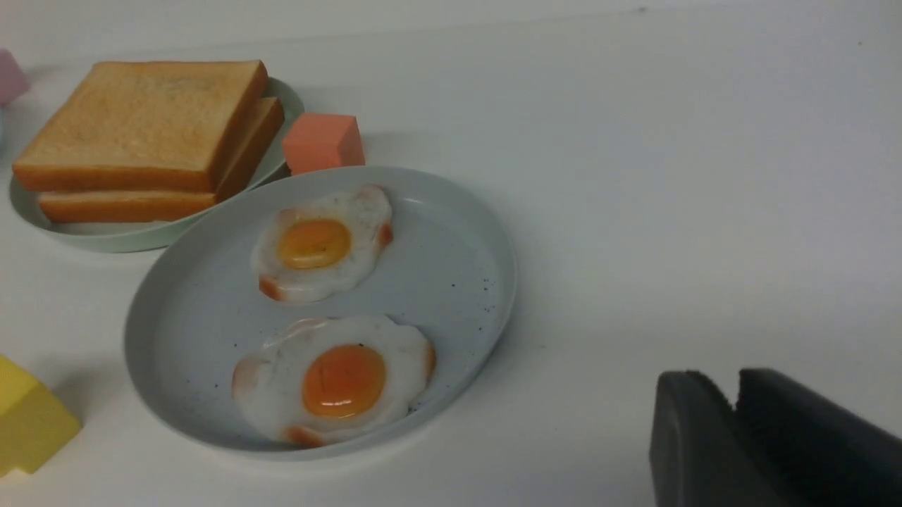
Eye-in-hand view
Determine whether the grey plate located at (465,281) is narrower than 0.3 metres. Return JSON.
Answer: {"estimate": true}
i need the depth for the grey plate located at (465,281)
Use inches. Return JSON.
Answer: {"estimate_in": 12.9}
